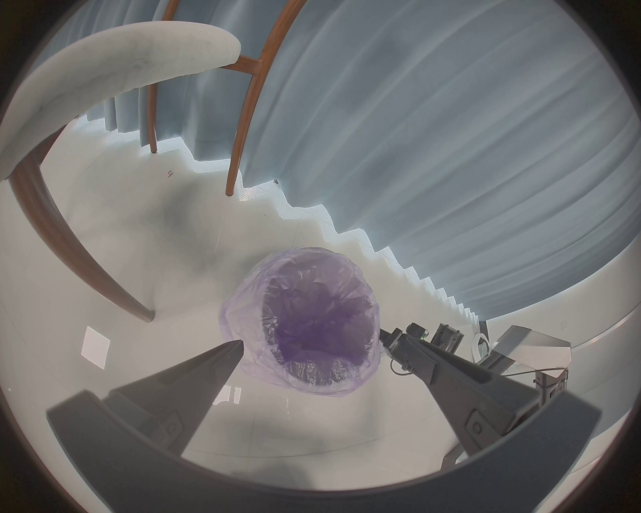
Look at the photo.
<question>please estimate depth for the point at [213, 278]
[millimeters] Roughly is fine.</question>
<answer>About 396mm.</answer>
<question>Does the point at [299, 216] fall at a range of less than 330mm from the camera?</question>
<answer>No.</answer>
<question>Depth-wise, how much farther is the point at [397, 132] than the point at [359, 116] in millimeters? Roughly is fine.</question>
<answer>About 52mm.</answer>
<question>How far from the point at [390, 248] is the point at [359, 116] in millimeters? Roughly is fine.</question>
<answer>About 604mm.</answer>
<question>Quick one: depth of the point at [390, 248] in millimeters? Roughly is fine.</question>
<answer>About 803mm.</answer>
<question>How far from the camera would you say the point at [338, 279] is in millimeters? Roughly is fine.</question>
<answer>About 378mm.</answer>
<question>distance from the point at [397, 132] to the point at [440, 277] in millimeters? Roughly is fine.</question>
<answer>About 821mm.</answer>
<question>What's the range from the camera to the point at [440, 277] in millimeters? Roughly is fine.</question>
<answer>About 868mm.</answer>
